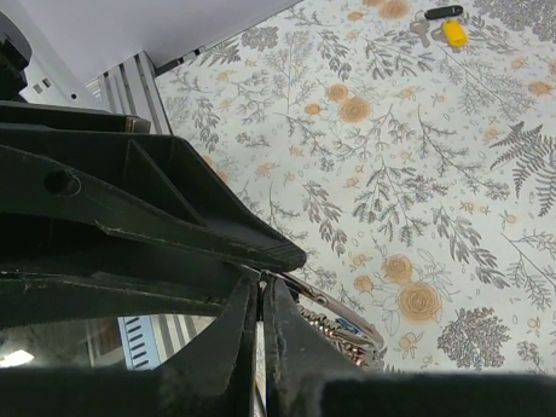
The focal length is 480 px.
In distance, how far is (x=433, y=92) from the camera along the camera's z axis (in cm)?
58.7

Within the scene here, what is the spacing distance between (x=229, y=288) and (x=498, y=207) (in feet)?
1.342

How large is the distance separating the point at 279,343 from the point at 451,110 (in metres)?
0.537

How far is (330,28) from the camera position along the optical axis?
0.695 m

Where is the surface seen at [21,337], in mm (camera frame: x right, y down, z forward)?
(-320, 161, 571)

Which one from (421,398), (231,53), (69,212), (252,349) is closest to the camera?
(421,398)

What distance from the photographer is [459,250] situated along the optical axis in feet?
1.577

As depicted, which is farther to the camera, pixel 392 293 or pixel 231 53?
pixel 231 53

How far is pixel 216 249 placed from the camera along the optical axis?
0.151 m

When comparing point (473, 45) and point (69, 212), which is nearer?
point (69, 212)

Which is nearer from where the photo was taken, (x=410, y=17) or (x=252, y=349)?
(x=252, y=349)

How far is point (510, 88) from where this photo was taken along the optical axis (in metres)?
0.558

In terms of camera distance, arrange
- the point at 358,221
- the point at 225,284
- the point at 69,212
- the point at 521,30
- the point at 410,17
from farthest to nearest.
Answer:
the point at 410,17 → the point at 521,30 → the point at 358,221 → the point at 225,284 → the point at 69,212

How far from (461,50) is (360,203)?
248 millimetres

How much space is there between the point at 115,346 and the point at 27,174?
45.5 centimetres

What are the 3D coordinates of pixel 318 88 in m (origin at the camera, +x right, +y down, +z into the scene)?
(0.054, -0.160, 0.643)

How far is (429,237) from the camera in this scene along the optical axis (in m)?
0.496

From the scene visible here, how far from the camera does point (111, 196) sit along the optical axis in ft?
0.469

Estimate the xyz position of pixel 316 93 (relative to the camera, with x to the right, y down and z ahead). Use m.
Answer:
(0.051, -0.153, 0.641)

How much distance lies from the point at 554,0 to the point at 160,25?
564 millimetres

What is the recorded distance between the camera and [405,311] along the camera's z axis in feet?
1.528

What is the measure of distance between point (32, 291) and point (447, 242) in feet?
1.398

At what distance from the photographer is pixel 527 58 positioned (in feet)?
1.879
